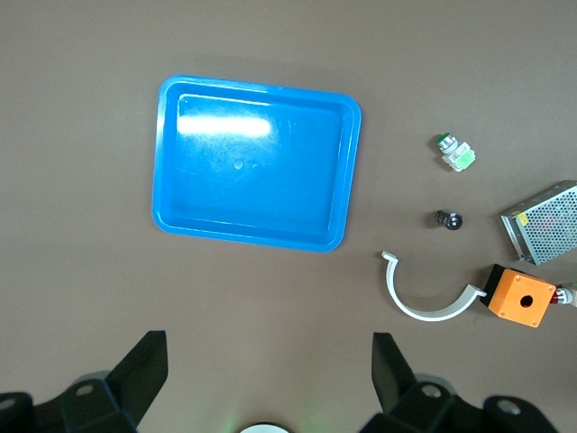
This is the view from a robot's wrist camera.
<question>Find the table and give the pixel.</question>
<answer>(x=269, y=362)</answer>
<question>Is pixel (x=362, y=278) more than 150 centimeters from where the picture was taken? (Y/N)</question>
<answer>N</answer>
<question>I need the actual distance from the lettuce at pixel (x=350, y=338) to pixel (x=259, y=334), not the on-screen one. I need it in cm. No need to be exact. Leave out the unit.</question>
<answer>not in view</answer>
